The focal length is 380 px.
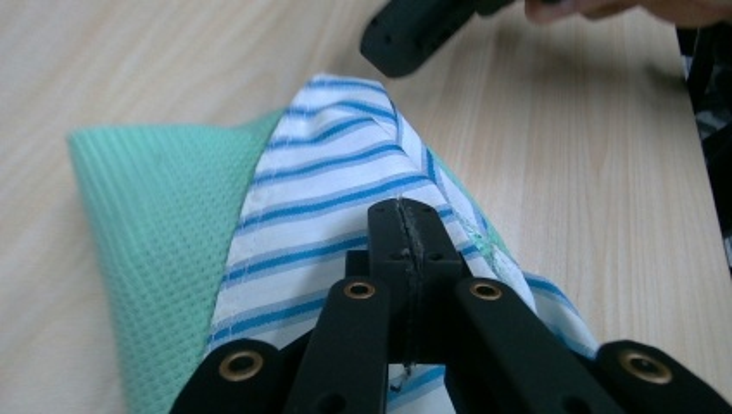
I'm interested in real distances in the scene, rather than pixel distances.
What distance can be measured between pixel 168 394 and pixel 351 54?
168mm

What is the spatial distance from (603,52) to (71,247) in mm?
298

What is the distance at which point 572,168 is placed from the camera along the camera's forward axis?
0.188m

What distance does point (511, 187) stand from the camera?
0.175 meters

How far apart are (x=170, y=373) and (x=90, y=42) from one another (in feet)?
0.515

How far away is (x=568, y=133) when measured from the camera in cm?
19.9

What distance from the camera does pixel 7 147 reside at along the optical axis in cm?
13.8

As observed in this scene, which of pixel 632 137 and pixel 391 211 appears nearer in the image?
pixel 391 211

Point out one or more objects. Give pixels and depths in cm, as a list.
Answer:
- striped cloth [346,199]: 12.8 cm
- waffle-textured green cloth [147,225]: 10.9 cm

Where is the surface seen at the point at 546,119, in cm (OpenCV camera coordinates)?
(9.7, -4.7, 20.0)

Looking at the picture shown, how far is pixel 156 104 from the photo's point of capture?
6.24 inches

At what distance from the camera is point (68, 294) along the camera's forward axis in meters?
0.120

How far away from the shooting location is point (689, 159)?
20.9cm

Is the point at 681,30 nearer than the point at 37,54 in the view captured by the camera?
No

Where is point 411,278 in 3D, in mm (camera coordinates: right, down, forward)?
(9, 15, 79)

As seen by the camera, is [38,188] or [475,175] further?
[475,175]

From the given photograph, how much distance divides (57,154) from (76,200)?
2.3 centimetres

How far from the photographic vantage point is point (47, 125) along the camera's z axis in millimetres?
145
